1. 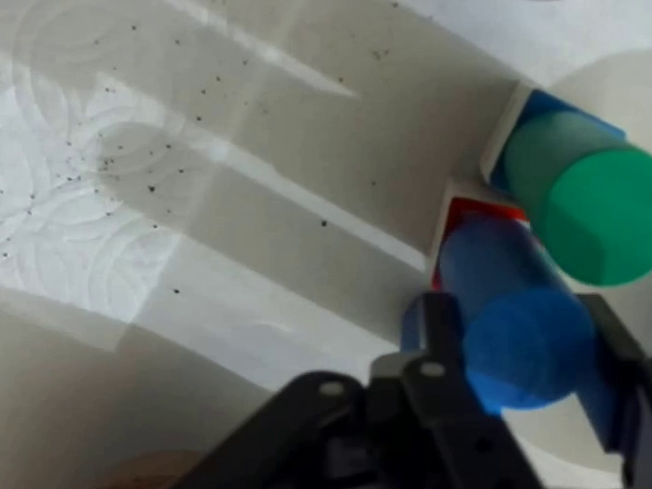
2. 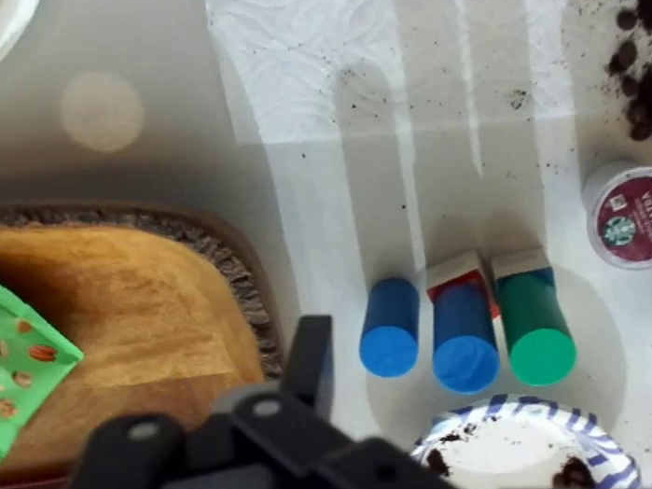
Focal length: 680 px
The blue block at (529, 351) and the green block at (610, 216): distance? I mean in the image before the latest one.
3.5cm
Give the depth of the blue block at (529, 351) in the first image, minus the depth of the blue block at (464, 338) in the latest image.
-14.0cm
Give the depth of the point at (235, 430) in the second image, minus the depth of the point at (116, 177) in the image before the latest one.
-12.4cm
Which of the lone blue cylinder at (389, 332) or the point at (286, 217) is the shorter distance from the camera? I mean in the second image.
the lone blue cylinder at (389, 332)
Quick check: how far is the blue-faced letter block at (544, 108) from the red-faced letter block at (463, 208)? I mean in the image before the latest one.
3.5cm
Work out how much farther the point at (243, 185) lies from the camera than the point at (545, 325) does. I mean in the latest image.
9.2cm
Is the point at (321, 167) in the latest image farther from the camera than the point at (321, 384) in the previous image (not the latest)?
yep
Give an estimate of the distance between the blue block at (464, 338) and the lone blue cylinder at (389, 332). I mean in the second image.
4.8cm
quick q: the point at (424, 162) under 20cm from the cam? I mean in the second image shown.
nope
